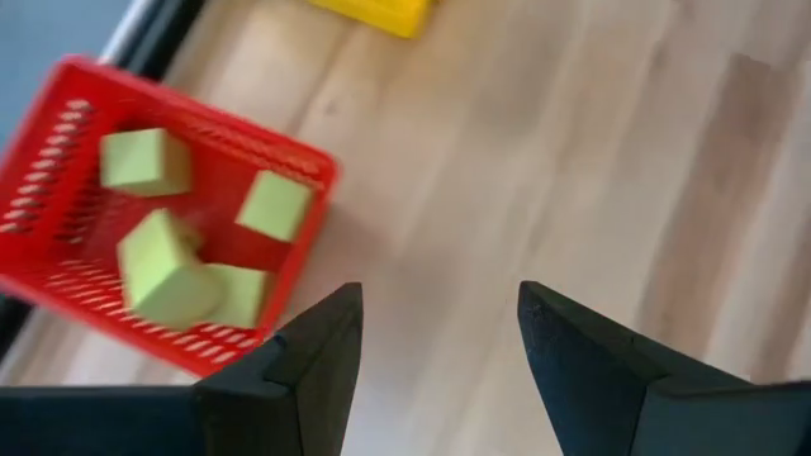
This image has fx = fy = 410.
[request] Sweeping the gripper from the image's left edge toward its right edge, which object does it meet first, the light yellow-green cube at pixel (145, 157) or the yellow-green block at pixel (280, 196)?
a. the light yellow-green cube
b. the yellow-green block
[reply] a
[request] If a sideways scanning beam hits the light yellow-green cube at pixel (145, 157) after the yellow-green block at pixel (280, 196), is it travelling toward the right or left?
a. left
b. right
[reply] a
